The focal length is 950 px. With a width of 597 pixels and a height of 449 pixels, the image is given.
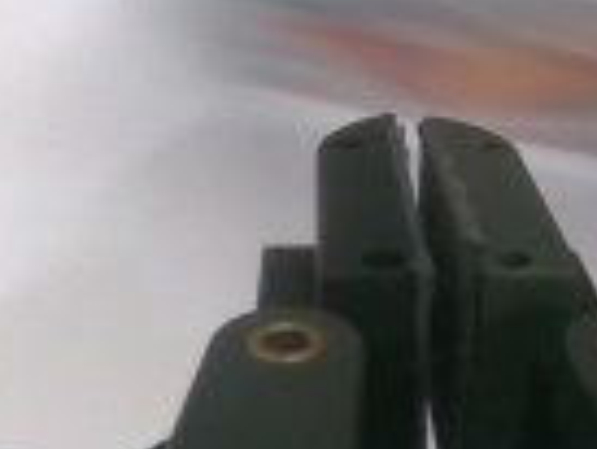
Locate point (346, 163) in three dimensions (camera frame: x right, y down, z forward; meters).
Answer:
(0.005, -0.007, 0.106)

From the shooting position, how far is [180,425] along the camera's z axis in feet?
0.227

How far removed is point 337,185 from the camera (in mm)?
100

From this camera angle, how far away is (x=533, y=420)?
84 millimetres

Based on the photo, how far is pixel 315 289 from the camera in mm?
88

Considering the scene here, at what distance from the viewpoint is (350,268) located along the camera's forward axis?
85mm

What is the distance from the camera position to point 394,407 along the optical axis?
85 mm

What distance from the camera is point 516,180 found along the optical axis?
9.9 cm

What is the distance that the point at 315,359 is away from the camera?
7.6 centimetres

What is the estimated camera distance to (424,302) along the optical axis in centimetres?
8.5
